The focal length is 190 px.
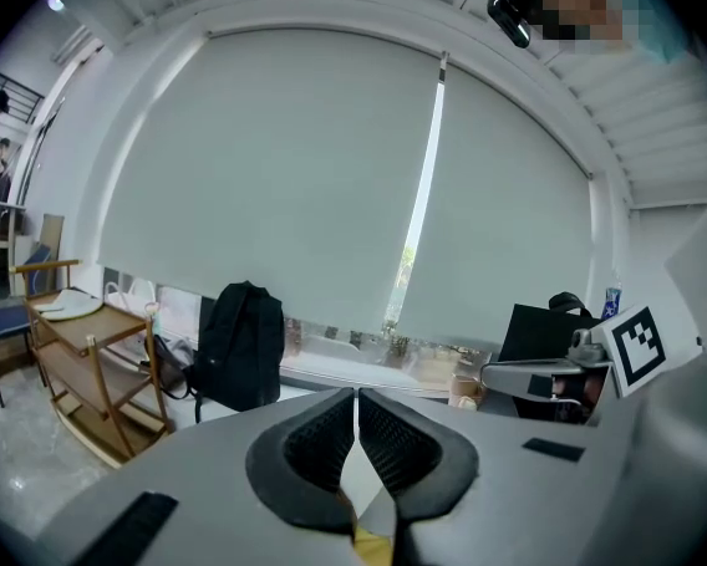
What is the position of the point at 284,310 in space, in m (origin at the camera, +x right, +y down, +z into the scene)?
(-0.289, 0.112, 0.750)

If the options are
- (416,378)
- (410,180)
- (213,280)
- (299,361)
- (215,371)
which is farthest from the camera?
(416,378)

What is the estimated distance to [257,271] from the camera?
0.721 meters

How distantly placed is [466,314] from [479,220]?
0.464m

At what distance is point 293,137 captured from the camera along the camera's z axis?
2.298 feet

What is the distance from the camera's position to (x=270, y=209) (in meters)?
0.713

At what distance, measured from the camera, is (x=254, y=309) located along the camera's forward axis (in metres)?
0.656

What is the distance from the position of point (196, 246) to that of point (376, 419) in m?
0.946

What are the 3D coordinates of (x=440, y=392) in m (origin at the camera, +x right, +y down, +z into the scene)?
(0.534, 0.668, 0.978)

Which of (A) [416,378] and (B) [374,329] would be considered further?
(A) [416,378]

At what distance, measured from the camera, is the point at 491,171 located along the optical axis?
2.620ft

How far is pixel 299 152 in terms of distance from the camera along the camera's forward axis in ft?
2.329

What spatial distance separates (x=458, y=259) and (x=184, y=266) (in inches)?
48.72

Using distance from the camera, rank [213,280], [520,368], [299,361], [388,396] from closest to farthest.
1. [388,396]
2. [520,368]
3. [213,280]
4. [299,361]

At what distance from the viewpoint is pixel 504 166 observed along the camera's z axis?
2.650ft

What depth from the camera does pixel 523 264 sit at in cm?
84.6

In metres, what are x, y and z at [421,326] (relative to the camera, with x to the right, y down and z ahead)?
(0.302, 0.192, 0.790)

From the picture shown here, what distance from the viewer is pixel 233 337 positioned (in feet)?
1.981

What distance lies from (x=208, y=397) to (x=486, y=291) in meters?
1.303

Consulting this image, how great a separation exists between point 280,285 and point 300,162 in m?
0.530

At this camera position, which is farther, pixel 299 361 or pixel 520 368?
pixel 299 361

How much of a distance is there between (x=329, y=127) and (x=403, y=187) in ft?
1.424

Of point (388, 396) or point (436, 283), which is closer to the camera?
point (388, 396)
